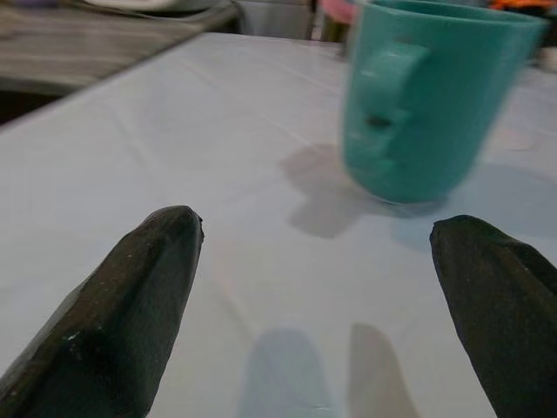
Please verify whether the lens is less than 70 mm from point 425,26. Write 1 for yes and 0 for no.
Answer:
0
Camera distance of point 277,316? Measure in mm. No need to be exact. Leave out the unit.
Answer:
135
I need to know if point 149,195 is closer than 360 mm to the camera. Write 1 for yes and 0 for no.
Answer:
1
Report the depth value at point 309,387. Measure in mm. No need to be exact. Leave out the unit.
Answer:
114
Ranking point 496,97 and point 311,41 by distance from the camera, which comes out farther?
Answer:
point 311,41
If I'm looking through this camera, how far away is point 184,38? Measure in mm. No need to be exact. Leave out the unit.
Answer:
580
